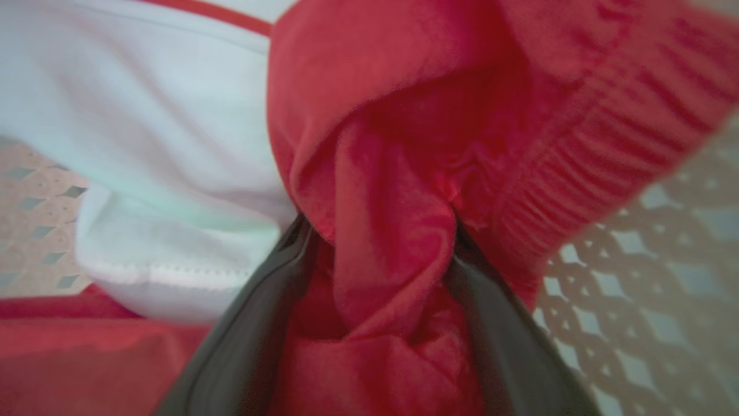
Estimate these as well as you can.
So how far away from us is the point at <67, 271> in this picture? 4.3 in
